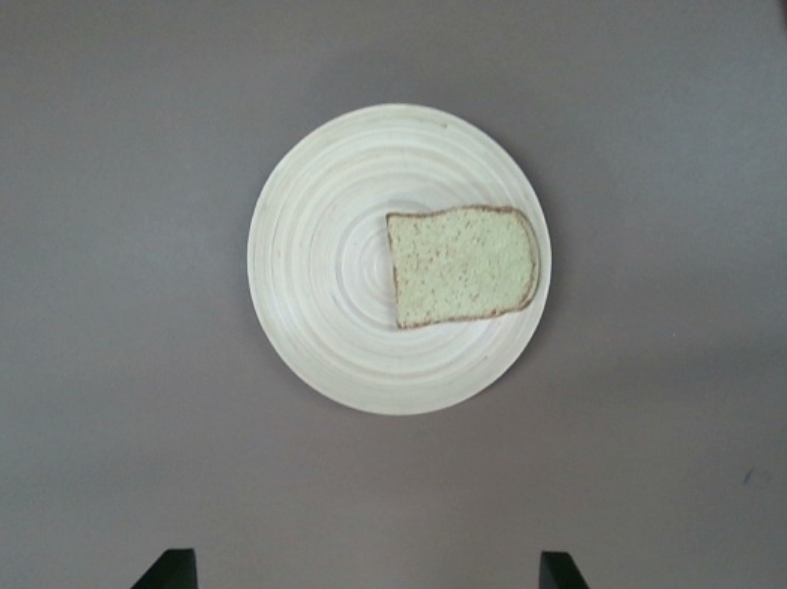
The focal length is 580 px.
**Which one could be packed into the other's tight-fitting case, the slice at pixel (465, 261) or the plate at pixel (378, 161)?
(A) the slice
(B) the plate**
A

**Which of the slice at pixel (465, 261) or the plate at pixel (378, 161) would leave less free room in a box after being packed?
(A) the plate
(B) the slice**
A

